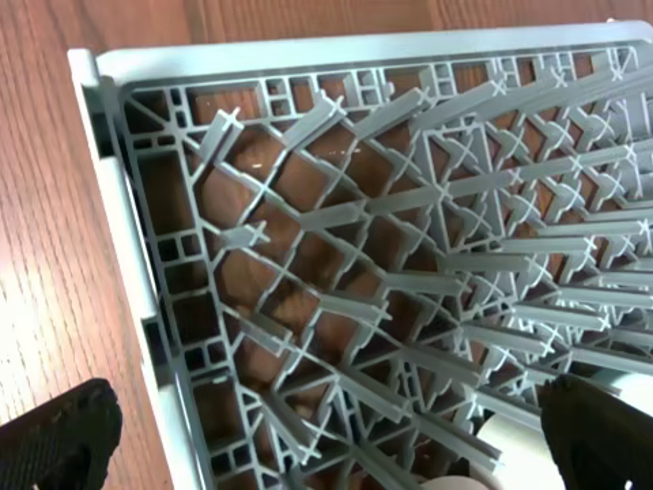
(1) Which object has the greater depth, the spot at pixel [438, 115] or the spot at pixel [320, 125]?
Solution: the spot at pixel [438, 115]
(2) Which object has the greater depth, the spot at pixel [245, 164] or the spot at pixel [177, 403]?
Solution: the spot at pixel [245, 164]
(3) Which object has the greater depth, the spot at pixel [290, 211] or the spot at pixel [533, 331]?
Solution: the spot at pixel [533, 331]
